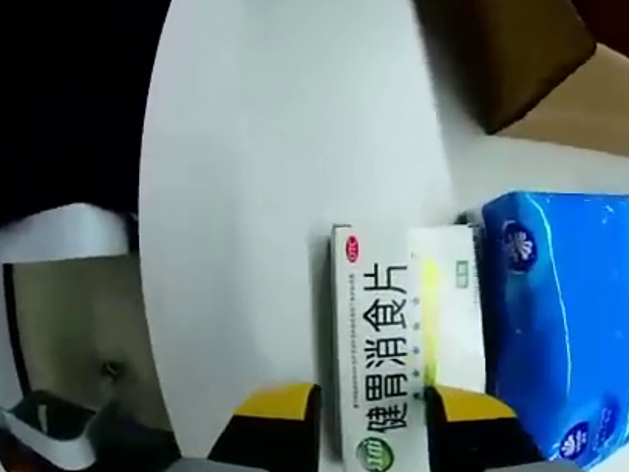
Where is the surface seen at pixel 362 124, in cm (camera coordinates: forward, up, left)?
(16.3, 5.8, -2.4)

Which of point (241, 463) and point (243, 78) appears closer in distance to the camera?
point (241, 463)

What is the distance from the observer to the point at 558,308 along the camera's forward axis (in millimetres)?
93

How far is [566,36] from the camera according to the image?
84 mm

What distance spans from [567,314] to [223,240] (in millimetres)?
154

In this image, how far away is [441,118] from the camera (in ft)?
0.536

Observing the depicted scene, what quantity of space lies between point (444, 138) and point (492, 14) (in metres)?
0.087

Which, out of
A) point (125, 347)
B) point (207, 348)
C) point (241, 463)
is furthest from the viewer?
point (125, 347)

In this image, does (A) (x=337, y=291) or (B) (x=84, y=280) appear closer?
(A) (x=337, y=291)

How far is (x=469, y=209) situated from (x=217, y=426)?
174mm

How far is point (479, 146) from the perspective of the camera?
161 mm

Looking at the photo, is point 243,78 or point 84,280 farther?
point 84,280

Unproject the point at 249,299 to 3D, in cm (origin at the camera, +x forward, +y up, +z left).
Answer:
(15.1, -3.0, 3.1)

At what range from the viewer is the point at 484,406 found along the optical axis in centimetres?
8.1

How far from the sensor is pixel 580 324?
9.1 centimetres

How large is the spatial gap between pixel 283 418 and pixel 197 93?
167 millimetres

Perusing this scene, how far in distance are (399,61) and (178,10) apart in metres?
0.160

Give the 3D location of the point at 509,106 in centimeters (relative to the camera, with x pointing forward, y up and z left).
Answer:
(14.0, 7.0, -10.0)

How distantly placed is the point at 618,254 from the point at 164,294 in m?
0.215

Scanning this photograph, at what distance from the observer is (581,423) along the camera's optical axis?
83 millimetres

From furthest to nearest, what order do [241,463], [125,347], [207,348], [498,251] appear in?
[125,347], [207,348], [498,251], [241,463]

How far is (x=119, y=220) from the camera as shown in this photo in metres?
0.318

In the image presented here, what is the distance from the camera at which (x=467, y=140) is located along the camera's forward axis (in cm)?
16.2
